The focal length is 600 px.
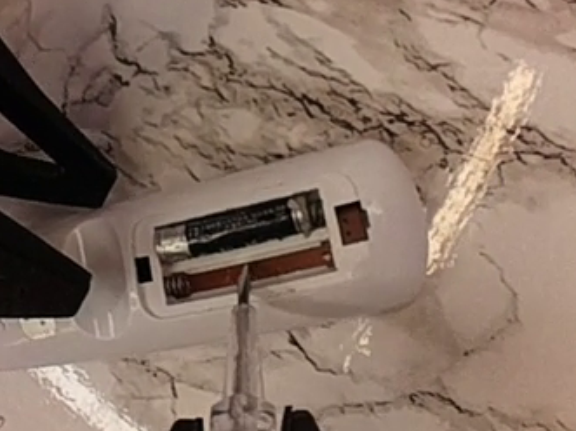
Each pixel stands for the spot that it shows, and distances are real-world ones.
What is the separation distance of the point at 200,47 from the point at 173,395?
0.358ft

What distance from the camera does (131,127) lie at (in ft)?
0.613

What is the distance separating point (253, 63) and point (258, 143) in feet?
0.086

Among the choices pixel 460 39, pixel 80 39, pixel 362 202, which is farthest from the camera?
pixel 80 39

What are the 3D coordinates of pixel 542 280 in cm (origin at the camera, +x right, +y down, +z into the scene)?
(7.0, 1.9, 15.6)

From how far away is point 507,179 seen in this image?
0.533ft

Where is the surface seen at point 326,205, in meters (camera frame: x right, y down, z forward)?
(0.010, -0.002, 0.150)

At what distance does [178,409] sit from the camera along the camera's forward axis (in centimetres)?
16.9

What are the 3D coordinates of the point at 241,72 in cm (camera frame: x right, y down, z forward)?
(-1.4, -4.5, 18.3)

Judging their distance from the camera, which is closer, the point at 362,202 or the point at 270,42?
the point at 362,202

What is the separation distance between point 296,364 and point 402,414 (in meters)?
0.033

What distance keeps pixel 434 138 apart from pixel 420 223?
3.0 centimetres

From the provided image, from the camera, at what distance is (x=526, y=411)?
15.2cm

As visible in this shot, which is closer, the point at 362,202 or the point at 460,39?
the point at 362,202

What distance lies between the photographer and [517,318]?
0.156 metres

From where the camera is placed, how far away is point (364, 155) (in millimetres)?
154

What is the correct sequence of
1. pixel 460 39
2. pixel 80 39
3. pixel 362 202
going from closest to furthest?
pixel 362 202 → pixel 460 39 → pixel 80 39

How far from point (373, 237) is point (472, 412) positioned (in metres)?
0.058

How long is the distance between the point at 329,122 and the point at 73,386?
0.374 feet

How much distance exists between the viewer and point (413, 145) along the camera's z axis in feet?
0.555

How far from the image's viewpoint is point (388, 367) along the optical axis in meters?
0.161

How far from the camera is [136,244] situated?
0.520 ft

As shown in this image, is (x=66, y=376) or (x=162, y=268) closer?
(x=162, y=268)
